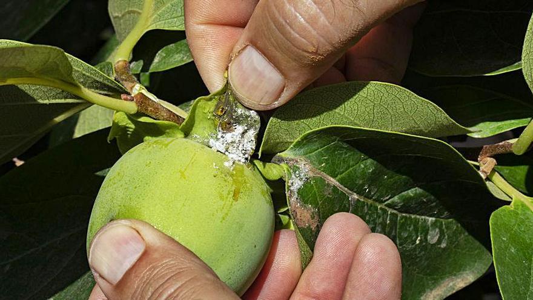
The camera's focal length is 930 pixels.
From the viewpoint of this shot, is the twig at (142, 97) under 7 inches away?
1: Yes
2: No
2
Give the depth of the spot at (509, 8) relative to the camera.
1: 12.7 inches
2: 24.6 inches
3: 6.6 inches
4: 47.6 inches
1
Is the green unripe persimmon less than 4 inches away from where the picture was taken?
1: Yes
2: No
2
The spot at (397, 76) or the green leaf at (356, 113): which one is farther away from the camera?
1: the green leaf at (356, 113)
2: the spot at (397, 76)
2
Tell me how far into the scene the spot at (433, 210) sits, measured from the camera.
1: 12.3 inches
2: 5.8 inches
1
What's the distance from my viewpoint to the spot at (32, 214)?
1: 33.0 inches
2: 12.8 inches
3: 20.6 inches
2
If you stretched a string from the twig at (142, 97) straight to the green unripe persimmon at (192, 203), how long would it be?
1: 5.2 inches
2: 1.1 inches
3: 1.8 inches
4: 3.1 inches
3
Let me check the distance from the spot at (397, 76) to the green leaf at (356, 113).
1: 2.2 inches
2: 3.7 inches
1
